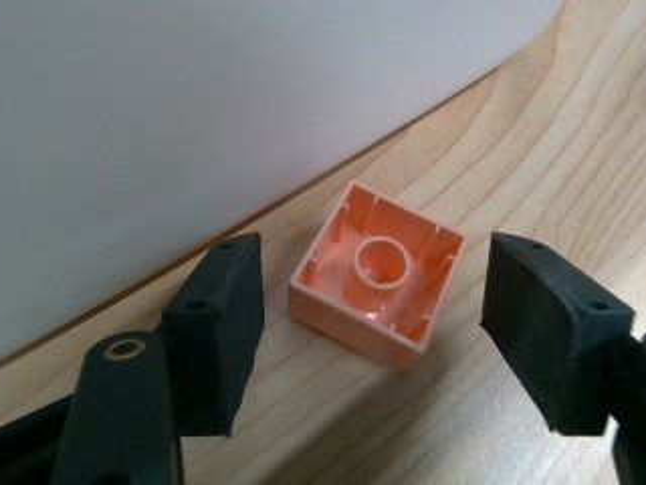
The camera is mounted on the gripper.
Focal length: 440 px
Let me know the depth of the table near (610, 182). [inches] 5.7 inches
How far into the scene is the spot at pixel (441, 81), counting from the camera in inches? 5.0 inches
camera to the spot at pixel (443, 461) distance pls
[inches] 4.0 inches
